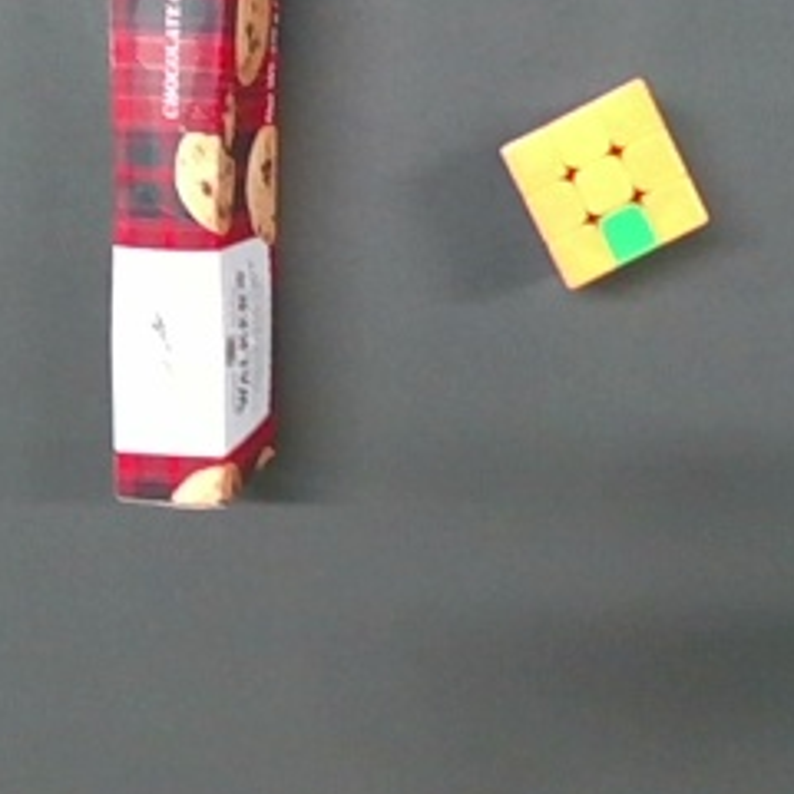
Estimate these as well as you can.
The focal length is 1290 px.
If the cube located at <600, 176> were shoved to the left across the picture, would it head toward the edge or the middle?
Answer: The middle
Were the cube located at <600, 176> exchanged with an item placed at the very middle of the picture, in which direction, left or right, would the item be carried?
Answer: Right
